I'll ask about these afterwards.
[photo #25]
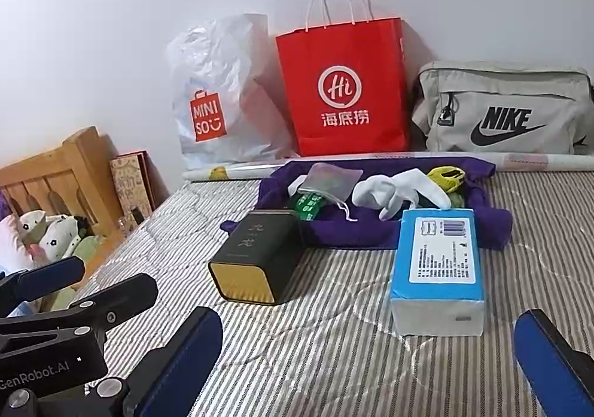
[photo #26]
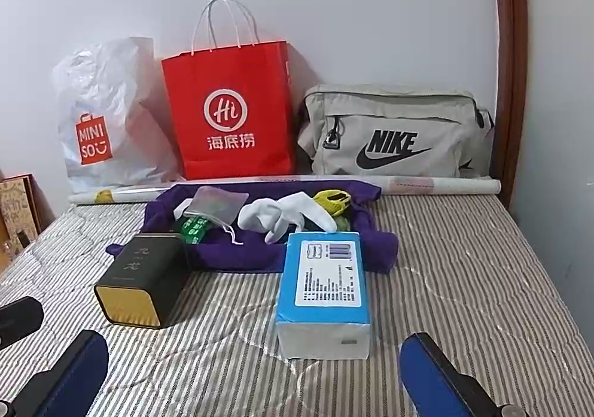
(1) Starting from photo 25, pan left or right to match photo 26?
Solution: right
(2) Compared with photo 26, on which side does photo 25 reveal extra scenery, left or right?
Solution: left
